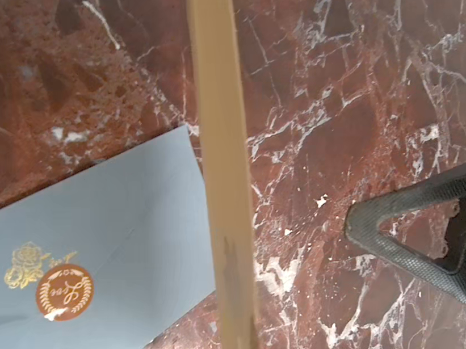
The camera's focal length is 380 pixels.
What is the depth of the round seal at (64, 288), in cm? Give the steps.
Real size: about 2.9 cm
Endpoints: (64, 264), (64, 320)
Size in pixels = 320 - 264 = 56 px
Distance = focal length * real size / size in pixels = 380 * 2.9 / 56 = 19.7 cm
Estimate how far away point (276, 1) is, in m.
0.297
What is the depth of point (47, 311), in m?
0.207
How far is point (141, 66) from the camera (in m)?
0.231
